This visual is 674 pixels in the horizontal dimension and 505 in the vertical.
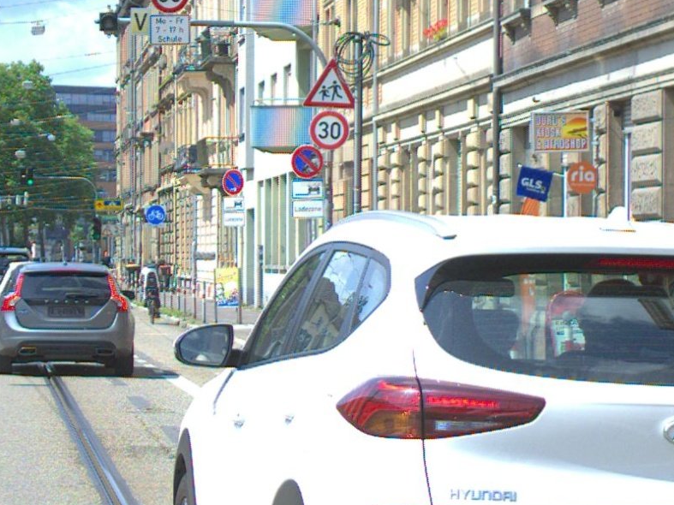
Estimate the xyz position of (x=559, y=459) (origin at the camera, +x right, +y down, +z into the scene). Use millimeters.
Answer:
(545, 503, 7206)

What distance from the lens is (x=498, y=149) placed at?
149 feet

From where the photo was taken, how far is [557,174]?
123 ft

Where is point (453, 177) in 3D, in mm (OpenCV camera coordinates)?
(1990, -1279, 50497)

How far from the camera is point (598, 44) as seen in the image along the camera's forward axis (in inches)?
1500

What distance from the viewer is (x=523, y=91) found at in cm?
4315

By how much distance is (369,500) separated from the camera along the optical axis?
746 centimetres

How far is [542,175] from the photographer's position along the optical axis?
140 ft

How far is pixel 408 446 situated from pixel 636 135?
2893 centimetres

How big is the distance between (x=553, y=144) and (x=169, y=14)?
29.7 feet

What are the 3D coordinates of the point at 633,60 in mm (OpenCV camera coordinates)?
(3599, -2315, 35883)

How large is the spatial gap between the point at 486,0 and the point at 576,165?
8.09m

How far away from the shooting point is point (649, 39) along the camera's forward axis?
34267mm

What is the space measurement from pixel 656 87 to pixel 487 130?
1248cm

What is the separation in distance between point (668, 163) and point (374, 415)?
86.6 ft

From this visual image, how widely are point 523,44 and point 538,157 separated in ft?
6.18

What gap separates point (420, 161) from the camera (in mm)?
53930

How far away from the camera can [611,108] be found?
3741cm
